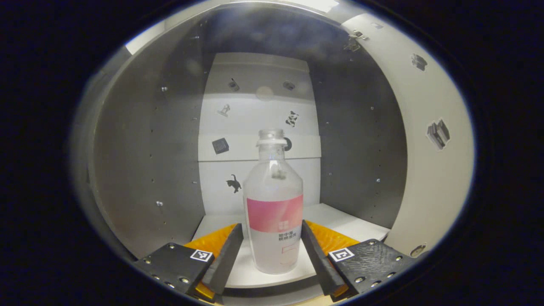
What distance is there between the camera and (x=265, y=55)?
405 millimetres

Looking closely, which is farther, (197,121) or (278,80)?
(278,80)

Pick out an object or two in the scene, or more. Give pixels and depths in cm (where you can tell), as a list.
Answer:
- cabinet (140, 170)
- bottle (274, 212): 10.4 cm

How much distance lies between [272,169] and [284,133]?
284mm

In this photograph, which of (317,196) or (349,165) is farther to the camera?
(317,196)

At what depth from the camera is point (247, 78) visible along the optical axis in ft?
1.256

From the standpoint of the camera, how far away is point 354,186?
27.6cm

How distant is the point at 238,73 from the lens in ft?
1.237

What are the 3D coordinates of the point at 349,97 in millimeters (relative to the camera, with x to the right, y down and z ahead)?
(197, -165, 275)

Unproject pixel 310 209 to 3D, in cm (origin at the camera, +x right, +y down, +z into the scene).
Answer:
(11.5, 18.3, 36.2)

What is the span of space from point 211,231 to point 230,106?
1.234 ft

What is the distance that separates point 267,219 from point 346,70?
1.341 feet

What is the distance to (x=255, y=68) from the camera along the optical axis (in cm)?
39.3

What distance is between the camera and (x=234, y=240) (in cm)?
11.0

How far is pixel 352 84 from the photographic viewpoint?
0.825 ft

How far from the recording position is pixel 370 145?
0.232m

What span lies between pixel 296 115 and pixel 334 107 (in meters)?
0.123
